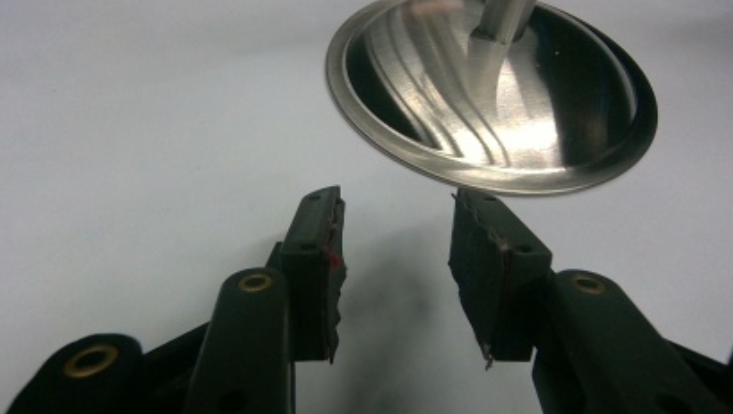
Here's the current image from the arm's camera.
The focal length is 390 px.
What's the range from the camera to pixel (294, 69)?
17.5 centimetres
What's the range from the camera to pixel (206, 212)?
12.9 centimetres
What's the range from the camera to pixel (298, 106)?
16.0 centimetres
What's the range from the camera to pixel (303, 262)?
7.0 centimetres
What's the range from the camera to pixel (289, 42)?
18.7 centimetres
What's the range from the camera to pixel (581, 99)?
16.4 centimetres
